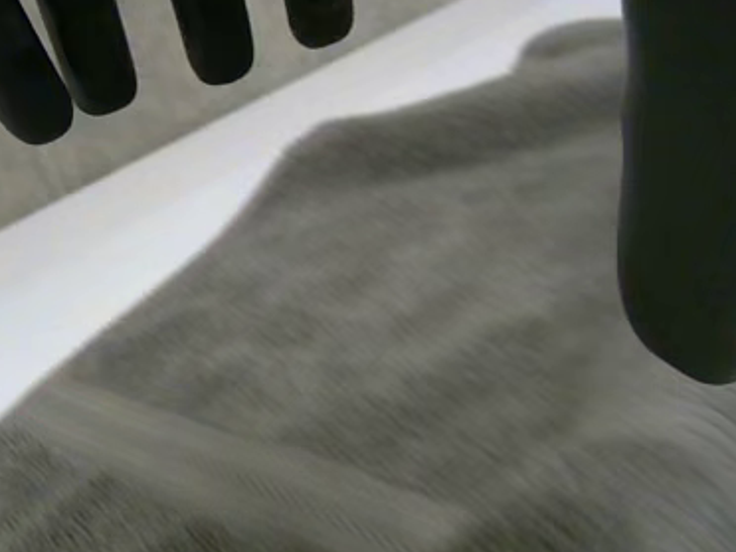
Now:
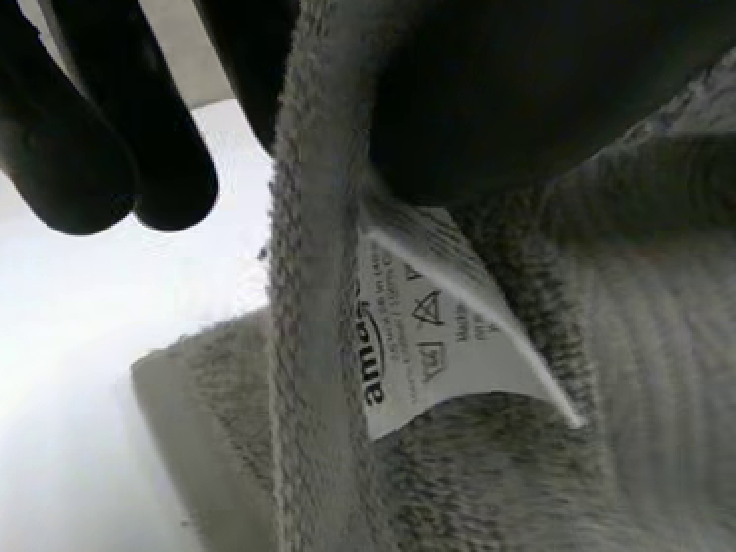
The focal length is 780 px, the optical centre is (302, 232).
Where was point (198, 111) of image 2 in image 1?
out of view
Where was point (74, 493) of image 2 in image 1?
out of view
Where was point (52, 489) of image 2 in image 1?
out of view
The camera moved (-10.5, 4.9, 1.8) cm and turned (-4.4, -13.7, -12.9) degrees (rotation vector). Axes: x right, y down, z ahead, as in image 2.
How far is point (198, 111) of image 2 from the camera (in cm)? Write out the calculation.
Match in image 1: out of view, so can't triangulate
Estimated depth ≈ 66.4 cm
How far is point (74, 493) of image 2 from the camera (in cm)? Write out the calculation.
Match in image 1: out of view, so can't triangulate
Estimated depth ≈ 24.1 cm
